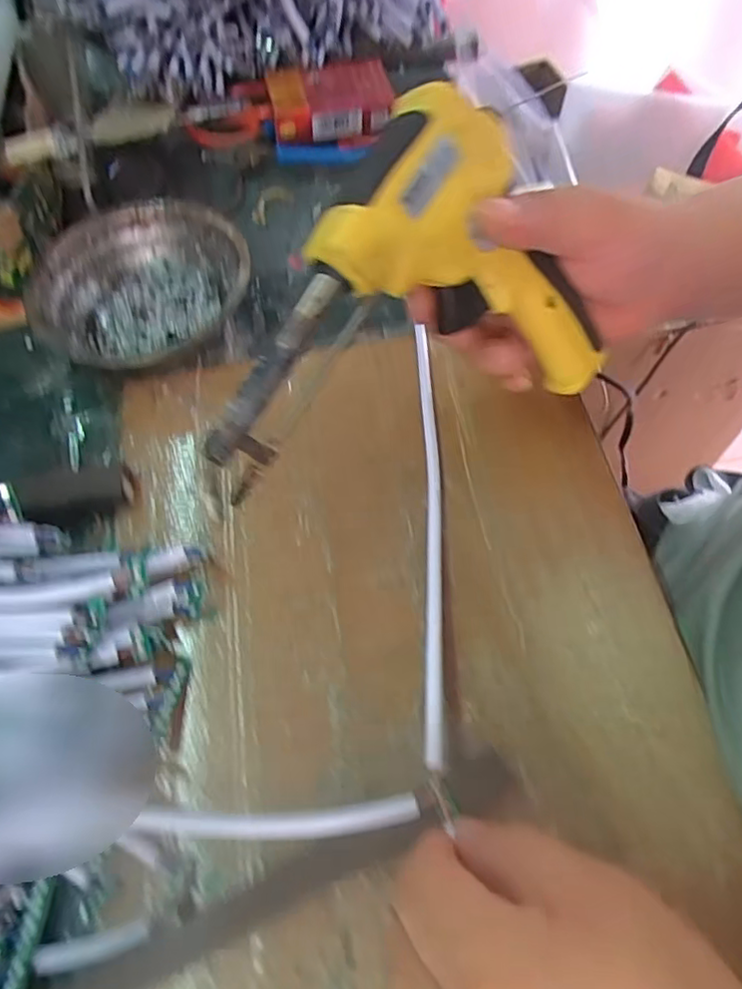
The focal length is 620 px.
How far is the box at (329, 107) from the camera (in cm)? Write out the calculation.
Opposite edges: (271, 111), (395, 95)
Physical size ≈ 9.3 cm
Size in the image = √((395 - 271)² + (111 - 95)²) = 125 px
Depth = focal length · physical size / size in the image = 620 · 9.3 / 125 = 46.1 cm
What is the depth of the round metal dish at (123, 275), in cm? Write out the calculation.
Opposite edges: (25, 288), (248, 288)
Physical size ≈ 13.6 cm
Size in the image = 248 - 25 = 223 px
Depth = focal length · physical size / size in the image = 620 · 13.6 / 223 = 37.8 cm
